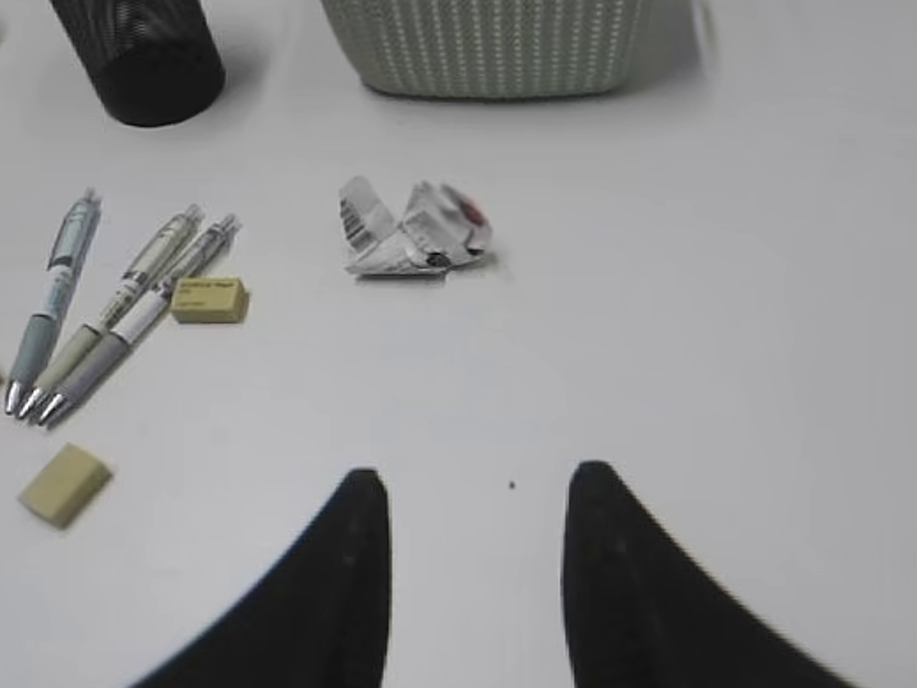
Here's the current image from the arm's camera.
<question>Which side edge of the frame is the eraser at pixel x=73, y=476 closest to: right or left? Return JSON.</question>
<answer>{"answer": "left"}</answer>
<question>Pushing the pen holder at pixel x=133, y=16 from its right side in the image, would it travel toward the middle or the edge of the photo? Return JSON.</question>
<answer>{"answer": "the edge"}</answer>
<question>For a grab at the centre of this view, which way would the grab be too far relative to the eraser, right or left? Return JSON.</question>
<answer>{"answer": "right"}</answer>
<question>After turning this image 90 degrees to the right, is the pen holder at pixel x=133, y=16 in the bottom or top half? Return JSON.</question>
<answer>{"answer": "top"}</answer>
